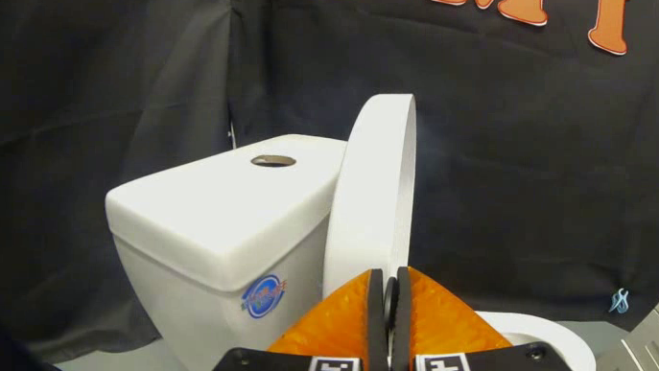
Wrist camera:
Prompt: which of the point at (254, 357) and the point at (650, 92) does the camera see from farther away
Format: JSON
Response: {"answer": "point at (650, 92)"}

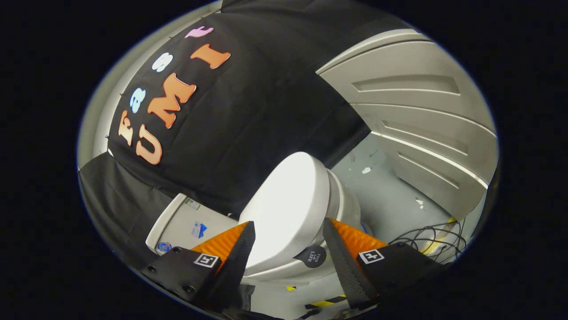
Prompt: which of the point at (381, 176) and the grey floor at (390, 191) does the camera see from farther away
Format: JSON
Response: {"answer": "point at (381, 176)"}

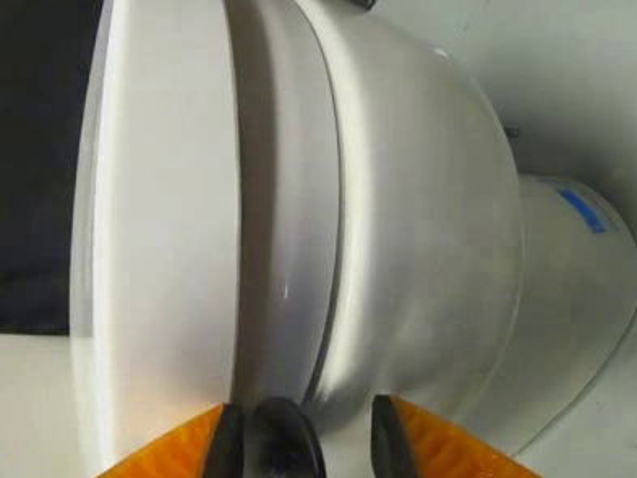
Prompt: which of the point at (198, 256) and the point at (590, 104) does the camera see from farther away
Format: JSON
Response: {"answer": "point at (590, 104)"}

